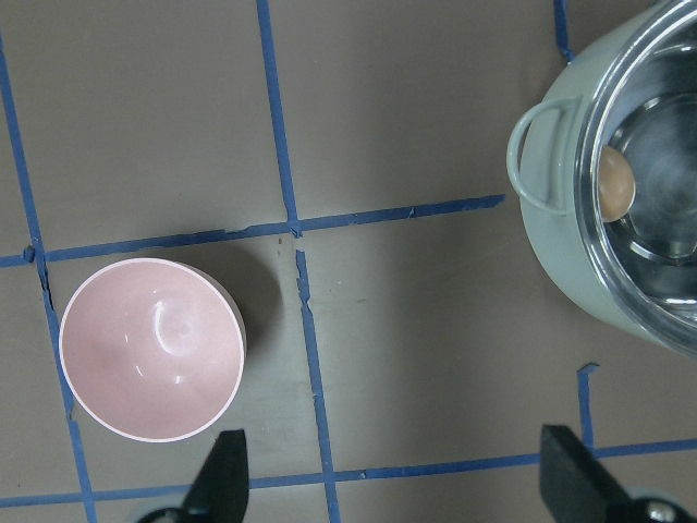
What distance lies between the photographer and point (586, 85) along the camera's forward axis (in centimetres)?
30.6

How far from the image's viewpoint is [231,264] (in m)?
0.453

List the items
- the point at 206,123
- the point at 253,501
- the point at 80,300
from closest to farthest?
the point at 80,300 < the point at 206,123 < the point at 253,501

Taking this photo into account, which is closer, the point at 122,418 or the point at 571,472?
the point at 571,472

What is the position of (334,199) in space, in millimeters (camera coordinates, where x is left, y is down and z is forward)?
(16, -53, 440)

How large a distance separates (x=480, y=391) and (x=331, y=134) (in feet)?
0.867

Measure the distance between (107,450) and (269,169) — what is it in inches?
12.34

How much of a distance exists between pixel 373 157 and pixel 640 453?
359 mm

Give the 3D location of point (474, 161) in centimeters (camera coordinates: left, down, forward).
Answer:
(-10.3, -8.4, 42.9)

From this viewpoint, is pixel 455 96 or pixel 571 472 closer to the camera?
pixel 571 472

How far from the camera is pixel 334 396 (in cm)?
46.4

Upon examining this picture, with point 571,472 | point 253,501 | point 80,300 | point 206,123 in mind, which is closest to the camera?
point 571,472

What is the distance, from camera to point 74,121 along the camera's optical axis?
44.3 cm

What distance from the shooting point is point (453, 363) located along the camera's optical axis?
17.85 inches

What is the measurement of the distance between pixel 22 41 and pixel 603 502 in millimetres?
532

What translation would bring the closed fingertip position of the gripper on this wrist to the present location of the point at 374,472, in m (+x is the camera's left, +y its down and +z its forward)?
(-0.008, 0.140, 0.311)

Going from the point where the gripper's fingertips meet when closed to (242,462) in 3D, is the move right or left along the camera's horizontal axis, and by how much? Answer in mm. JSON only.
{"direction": "left", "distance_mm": 43}

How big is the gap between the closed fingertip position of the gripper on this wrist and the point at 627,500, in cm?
6.9

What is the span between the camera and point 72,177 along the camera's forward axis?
450 millimetres

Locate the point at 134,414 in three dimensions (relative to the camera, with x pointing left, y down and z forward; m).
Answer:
(0.187, 0.131, 0.429)

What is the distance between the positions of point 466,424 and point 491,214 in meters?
0.192

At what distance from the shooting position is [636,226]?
1.294ft

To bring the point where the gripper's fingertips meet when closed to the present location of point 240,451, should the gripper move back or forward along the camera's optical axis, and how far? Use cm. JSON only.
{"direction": "back", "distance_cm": 2.2}

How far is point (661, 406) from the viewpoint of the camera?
1.468ft

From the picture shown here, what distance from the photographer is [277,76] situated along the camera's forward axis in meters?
0.428

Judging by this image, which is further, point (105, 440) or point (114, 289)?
point (105, 440)

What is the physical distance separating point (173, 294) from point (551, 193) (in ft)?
1.058
